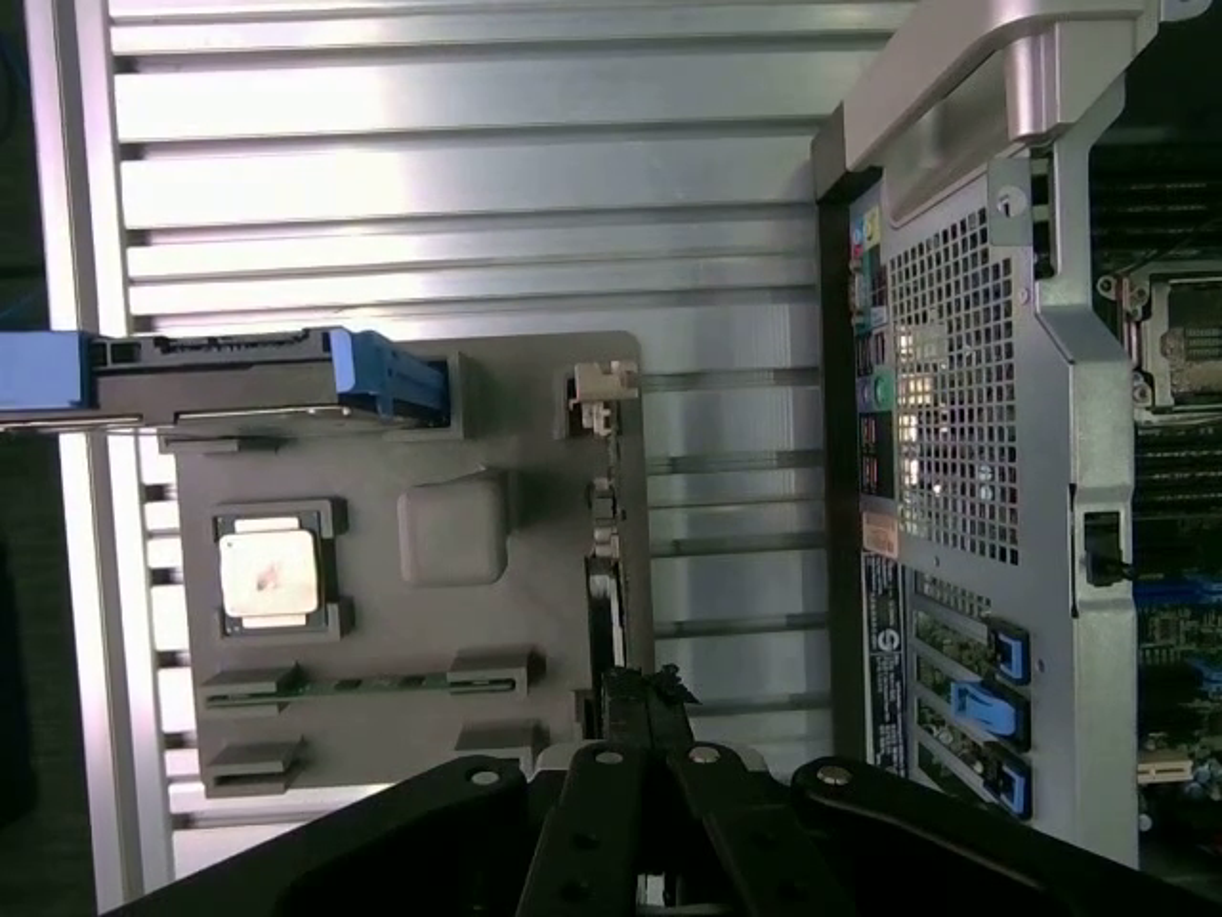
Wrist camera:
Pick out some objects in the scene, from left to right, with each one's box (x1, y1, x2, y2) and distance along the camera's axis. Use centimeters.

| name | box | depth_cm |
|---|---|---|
| gray motherboard mockup | [164, 334, 651, 795] | 35.2 |
| silver cpu chip | [220, 518, 321, 629] | 33.4 |
| silver computer case | [813, 0, 1209, 864] | 24.2 |

